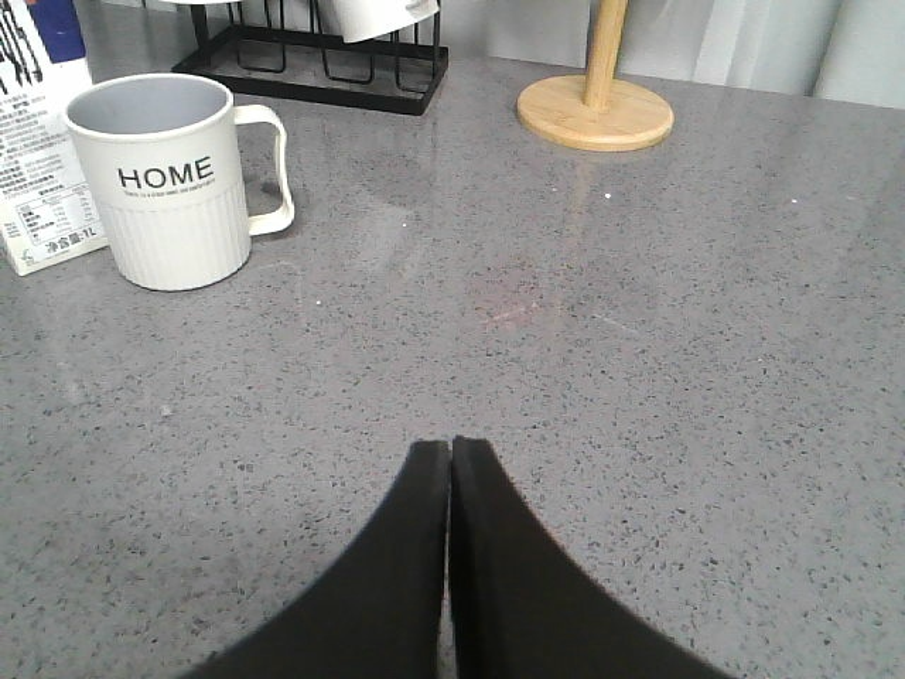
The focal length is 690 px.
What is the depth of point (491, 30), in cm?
72.3
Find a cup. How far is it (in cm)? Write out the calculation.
Position in the image: (190, 229)
Edges: (156, 73), (228, 274)
Size in the image = √((228 - 156)² + (274 - 73)²) = 214 px
True size ≈ 12.1 cm
Distance from the camera = focal length · true size / size in the image = 690 · 12.1 / 214 = 39.0 cm
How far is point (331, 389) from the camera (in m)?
0.345
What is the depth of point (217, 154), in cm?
37.2
